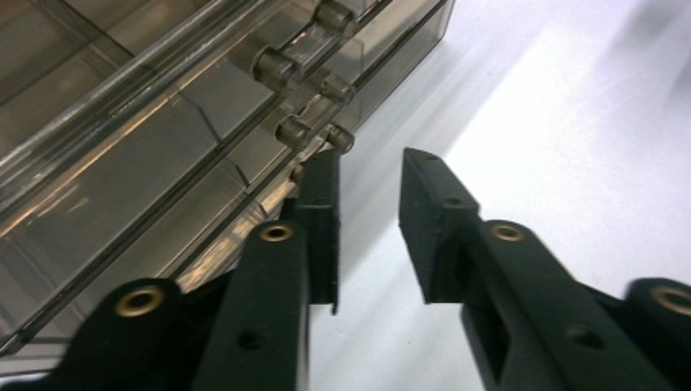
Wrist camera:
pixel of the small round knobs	x=295, y=129
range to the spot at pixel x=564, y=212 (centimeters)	17.7
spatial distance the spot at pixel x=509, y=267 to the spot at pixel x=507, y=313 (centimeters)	0.8
